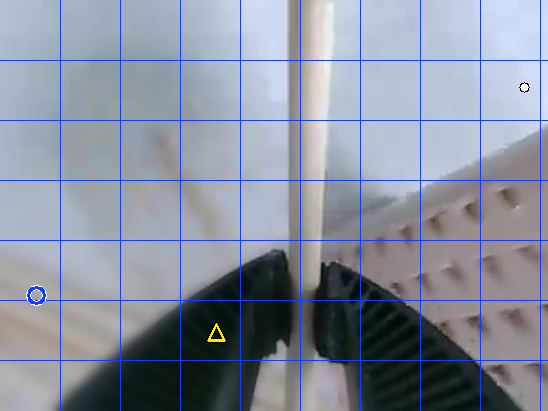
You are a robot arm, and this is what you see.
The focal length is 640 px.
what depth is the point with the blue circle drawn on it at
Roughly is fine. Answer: 0.24 meters
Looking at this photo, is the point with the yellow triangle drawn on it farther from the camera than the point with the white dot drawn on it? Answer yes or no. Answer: no
